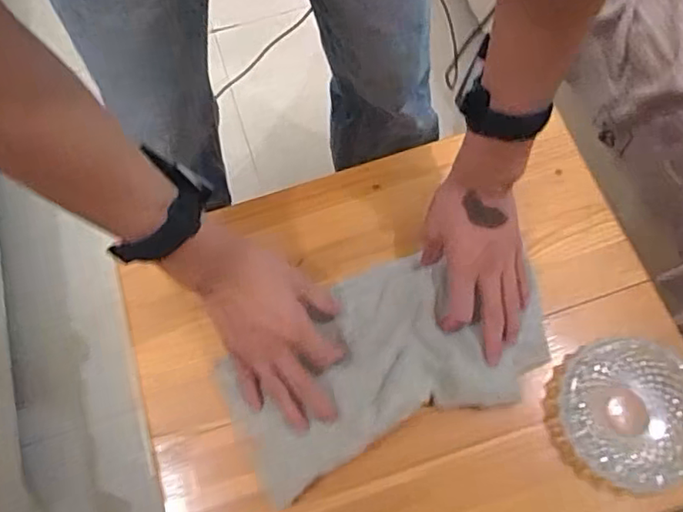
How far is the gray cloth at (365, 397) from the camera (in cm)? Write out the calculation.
Opposite edges: (233, 423), (536, 287)
True size ≈ 30.4 cm
Apparent size = √((536 - 233)² + (423 - 287)²) = 332 px
Focal length ≈ 580 px
Distance = focal length · true size / apparent size = 580 · 30.4 / 332 = 53.1 cm
